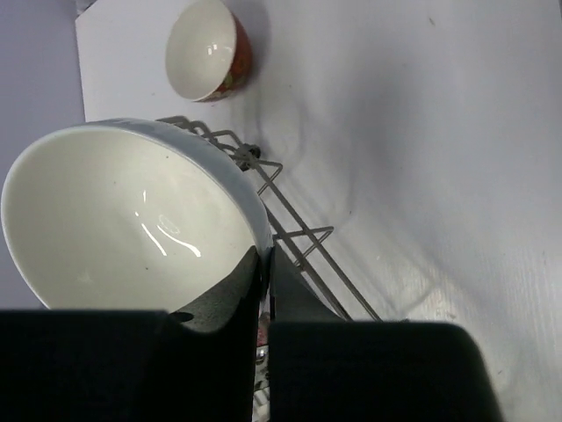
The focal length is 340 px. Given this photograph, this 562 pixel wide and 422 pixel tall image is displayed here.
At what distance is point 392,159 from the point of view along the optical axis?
0.342 metres

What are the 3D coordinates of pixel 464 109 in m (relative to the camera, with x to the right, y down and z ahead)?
(0.166, -0.093, 0.306)

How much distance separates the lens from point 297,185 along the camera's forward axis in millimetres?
403

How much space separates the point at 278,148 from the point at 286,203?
0.068 metres

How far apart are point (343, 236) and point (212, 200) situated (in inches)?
9.18

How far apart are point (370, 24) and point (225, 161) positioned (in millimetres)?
298

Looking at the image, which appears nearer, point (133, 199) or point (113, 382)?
point (113, 382)

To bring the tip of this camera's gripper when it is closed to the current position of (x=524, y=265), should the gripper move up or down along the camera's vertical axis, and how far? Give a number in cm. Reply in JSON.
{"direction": "down", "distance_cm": 2.7}

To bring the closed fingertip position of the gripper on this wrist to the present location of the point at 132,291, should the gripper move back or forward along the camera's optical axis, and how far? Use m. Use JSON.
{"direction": "forward", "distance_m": 0.031}

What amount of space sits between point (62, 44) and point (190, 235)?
658 mm

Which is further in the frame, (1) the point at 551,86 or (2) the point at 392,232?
(2) the point at 392,232

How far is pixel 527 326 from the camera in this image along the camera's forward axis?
11.33 inches

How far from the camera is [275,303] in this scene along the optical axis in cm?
8.6

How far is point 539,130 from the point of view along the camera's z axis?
277mm

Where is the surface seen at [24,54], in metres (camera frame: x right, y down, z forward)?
(-0.432, -0.267, 0.575)

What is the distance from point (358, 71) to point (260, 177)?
0.163 m

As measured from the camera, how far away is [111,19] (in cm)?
58.7

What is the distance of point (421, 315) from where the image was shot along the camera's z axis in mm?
334

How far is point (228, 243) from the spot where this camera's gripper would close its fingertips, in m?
0.028

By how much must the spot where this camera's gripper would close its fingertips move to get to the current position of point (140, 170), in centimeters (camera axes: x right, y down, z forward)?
(-6.1, -3.8, 1.6)

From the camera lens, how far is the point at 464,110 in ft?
1.002

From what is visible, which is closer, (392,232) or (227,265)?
(227,265)

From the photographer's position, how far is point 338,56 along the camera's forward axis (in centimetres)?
36.7

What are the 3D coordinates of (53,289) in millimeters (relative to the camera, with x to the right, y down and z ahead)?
(-109, 37, 163)

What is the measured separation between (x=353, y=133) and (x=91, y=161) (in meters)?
0.272

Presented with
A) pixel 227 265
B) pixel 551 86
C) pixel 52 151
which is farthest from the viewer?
pixel 551 86

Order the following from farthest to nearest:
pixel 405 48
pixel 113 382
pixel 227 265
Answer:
pixel 405 48, pixel 227 265, pixel 113 382
